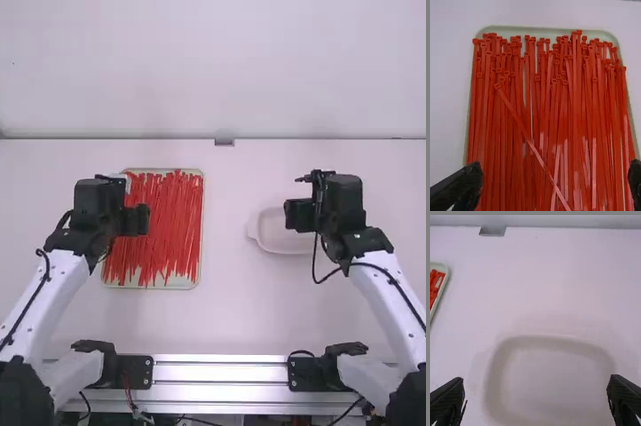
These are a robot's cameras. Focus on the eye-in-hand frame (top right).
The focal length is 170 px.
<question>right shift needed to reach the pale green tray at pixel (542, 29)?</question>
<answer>no</answer>
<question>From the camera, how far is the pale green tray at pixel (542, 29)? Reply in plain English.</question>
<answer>The pale green tray at pixel (542, 29) appears at a camera distance of 32.1 cm.</answer>
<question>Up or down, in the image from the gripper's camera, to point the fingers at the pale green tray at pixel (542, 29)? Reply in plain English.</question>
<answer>For the fingers to point right at the pale green tray at pixel (542, 29), the wrist-cam view says move up.</answer>
